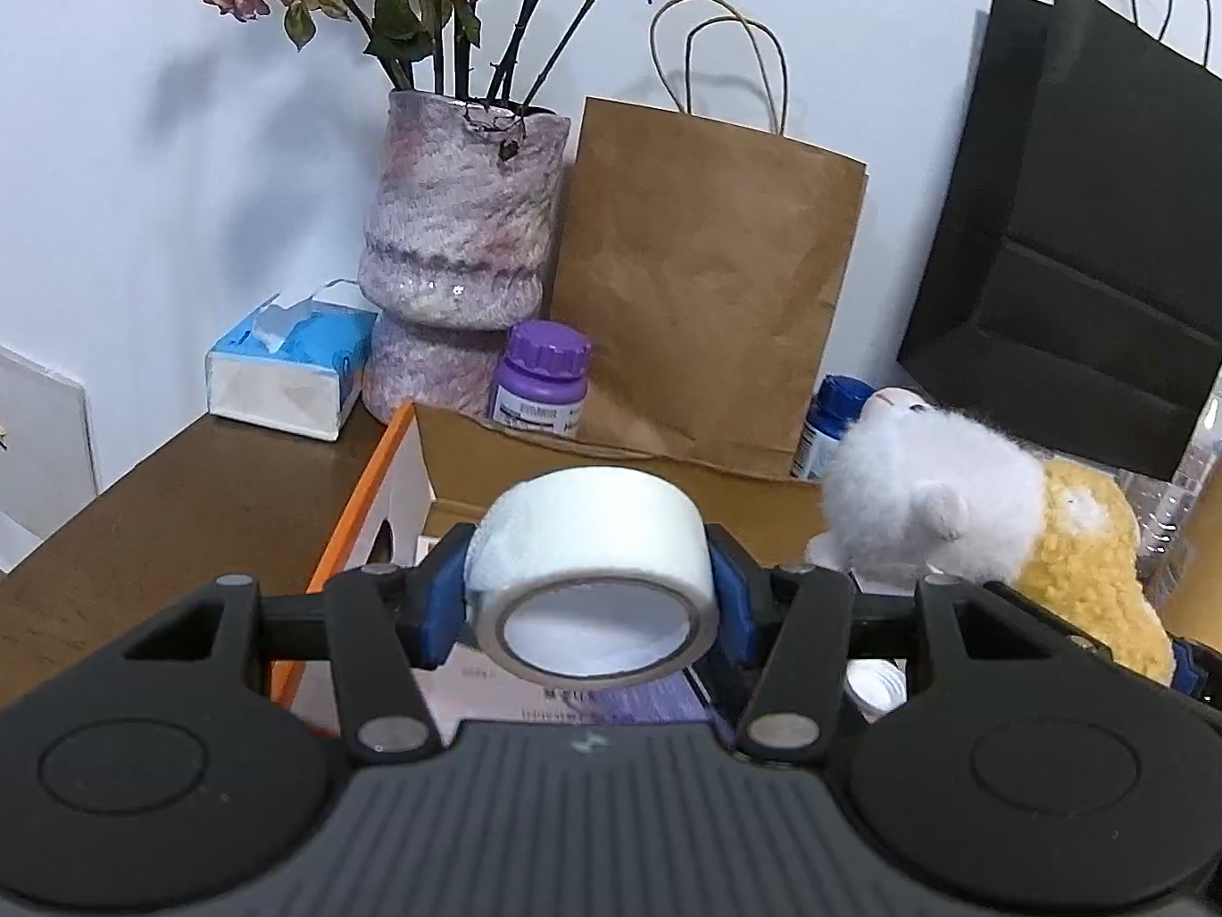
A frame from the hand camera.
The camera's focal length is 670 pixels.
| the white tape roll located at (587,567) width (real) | 0.046m |
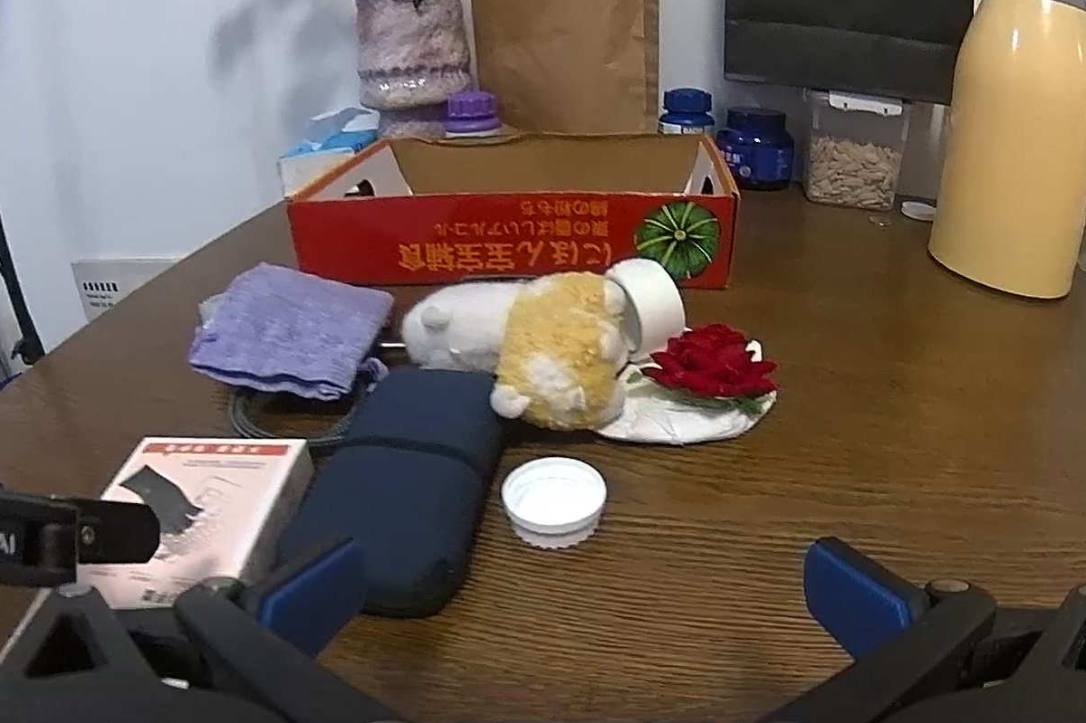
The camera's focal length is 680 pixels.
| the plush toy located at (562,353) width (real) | 0.056m |
